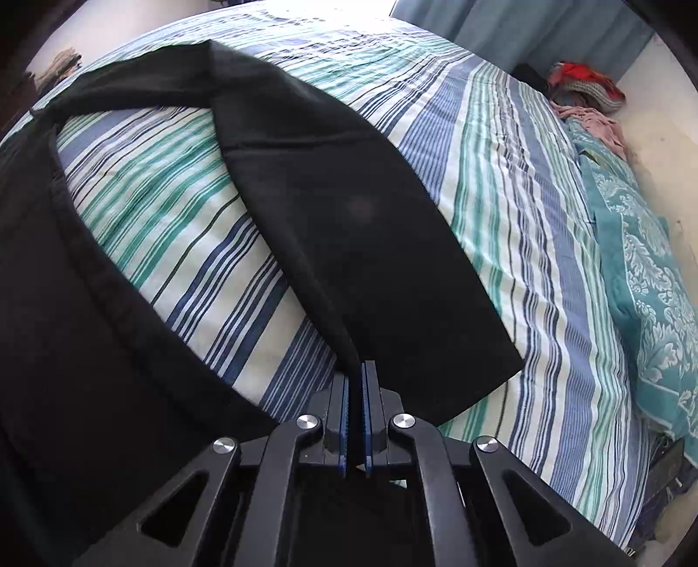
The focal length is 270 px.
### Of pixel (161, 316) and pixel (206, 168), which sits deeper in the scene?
pixel (206, 168)

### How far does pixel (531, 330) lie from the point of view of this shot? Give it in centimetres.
approximately 17.2 cm

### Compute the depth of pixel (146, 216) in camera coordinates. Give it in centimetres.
approximately 12.5 cm

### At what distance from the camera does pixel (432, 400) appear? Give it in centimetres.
approximately 12.6 cm

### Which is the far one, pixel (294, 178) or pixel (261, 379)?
pixel (294, 178)

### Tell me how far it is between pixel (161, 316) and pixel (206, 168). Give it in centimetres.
approximately 11.0 cm

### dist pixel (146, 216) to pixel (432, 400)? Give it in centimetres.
approximately 19.8 cm

